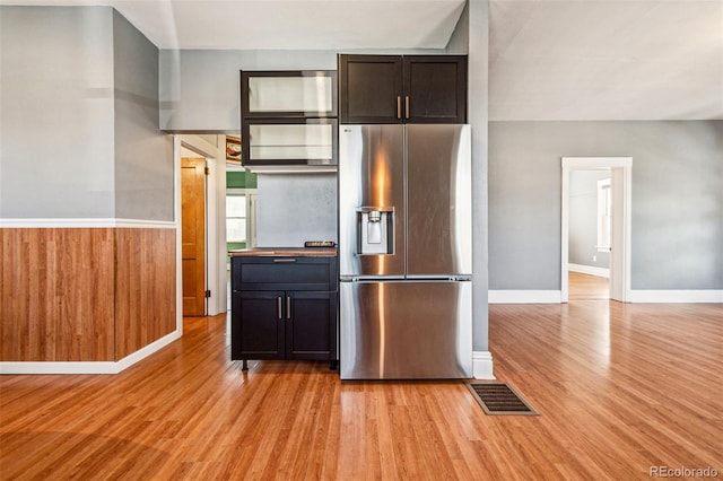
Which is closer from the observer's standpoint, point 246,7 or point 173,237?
point 246,7

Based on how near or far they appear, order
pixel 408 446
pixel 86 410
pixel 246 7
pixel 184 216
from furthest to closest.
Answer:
pixel 184 216, pixel 246 7, pixel 86 410, pixel 408 446

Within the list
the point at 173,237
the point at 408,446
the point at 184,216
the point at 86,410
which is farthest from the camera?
the point at 184,216

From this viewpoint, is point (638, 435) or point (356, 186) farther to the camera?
point (356, 186)

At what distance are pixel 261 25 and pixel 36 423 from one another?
310cm

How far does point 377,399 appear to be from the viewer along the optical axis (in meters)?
2.46

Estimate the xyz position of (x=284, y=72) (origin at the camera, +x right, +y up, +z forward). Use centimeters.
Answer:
(-62, 134, 308)

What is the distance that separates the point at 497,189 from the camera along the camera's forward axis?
568 cm

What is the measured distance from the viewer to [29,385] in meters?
2.66

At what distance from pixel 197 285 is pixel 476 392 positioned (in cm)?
360

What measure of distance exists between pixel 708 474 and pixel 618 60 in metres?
3.63

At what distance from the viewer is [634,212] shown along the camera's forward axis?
566 centimetres

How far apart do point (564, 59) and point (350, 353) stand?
345cm

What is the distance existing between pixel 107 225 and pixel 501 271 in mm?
4845

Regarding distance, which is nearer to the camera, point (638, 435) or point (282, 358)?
point (638, 435)

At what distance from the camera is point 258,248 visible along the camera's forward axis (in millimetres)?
3271

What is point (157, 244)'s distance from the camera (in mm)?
3477

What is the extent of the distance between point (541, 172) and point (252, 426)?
17.1 feet

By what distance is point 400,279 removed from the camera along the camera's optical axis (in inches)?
107

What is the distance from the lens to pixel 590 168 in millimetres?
5695

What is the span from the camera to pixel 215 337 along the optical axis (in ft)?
12.7

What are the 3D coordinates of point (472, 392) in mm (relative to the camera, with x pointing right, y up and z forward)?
(737, -1006, 2547)

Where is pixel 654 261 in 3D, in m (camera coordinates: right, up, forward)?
(4.31, -0.31, 5.66)
